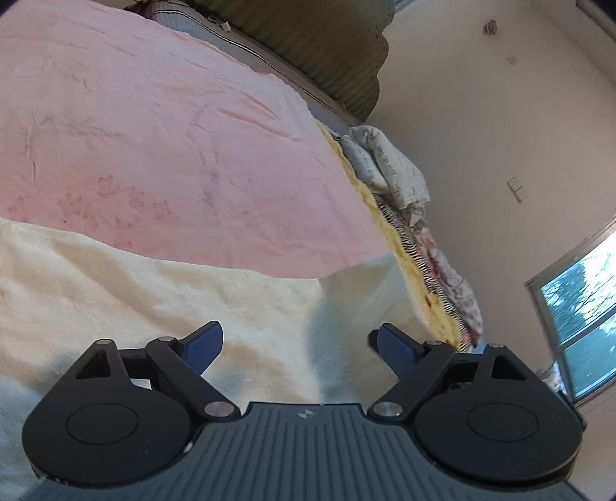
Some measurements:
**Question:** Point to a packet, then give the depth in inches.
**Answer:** This photo doesn't show any packet.

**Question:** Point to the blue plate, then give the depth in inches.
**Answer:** I can't find the blue plate in this picture.

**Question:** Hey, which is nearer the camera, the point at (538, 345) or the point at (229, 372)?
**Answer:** Of the point at (538, 345) and the point at (229, 372), the one in front from the camera's view is the point at (229, 372).

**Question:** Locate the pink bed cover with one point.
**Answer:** (154, 135)

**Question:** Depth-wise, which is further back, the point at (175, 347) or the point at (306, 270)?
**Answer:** In this photo, of the point at (175, 347) and the point at (306, 270), the more distant one is the point at (306, 270).

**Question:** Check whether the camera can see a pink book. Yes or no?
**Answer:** no

